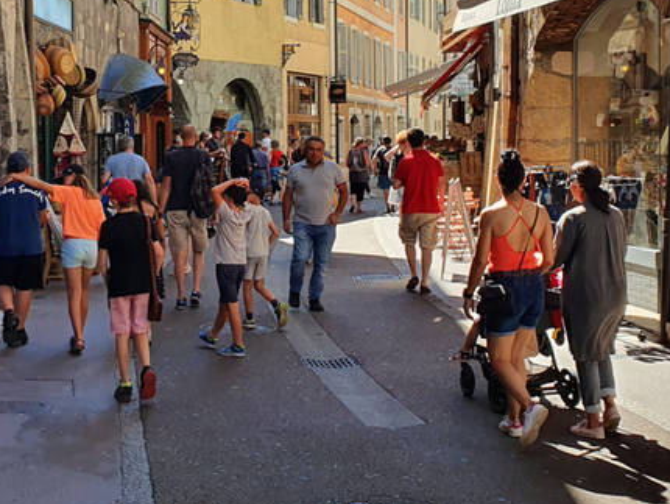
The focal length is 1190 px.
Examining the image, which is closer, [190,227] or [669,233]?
[669,233]

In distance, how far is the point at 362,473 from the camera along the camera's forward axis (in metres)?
6.11

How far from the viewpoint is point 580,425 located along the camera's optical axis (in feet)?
22.2

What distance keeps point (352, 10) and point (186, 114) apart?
13772mm

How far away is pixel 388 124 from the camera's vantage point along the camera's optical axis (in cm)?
4814

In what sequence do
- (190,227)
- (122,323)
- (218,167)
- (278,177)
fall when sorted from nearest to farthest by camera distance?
(122,323) → (190,227) → (218,167) → (278,177)

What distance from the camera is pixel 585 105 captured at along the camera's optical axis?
42.1 feet

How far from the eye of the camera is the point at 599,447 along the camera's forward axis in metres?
6.61

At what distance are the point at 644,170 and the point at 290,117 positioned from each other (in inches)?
866

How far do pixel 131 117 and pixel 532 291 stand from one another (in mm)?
12900

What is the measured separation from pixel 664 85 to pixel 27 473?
21.7 ft

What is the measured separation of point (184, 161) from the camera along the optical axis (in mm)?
11104

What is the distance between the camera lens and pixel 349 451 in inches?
256

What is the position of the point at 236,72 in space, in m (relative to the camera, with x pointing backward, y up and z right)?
(-27.73, 4.24, -2.34)

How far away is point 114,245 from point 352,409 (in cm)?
186

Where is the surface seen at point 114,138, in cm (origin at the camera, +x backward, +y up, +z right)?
(-1736, 168, -324)

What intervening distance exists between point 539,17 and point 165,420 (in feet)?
25.0

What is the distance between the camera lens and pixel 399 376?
8.47 meters

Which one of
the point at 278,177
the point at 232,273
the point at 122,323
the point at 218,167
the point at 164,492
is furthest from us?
the point at 278,177

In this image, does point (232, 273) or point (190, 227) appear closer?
point (232, 273)

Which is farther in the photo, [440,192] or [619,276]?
[440,192]

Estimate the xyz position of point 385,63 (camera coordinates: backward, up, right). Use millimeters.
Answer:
(-45176, 7261, 1945)

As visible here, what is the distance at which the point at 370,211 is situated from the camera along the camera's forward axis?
27787 mm
